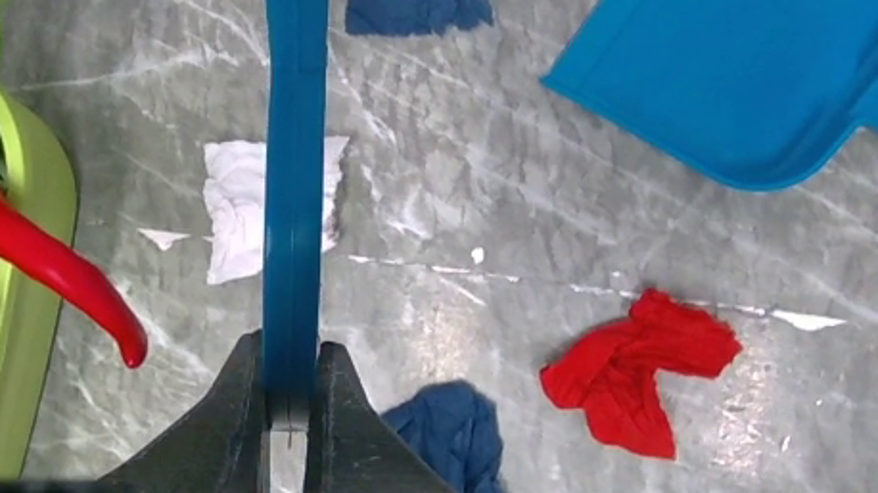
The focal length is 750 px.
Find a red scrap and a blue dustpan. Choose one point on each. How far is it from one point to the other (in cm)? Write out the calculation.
Red scrap: pixel (600, 378), depth: about 32.7 cm
Blue dustpan: pixel (763, 25), depth: about 31.1 cm
Difference across the image: about 16.2 cm
Depth difference = 32.7 - 31.1 = 1.6 cm
Distance = sqrt(difference across the image^2 + depth difference^2) = sqrt(16.2^2 + 1.6^2) = 16.3 cm
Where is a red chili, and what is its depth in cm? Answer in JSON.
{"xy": [48, 259], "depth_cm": 28.9}
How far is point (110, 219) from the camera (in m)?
0.400
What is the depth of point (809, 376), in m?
0.314
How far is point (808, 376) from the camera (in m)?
0.314
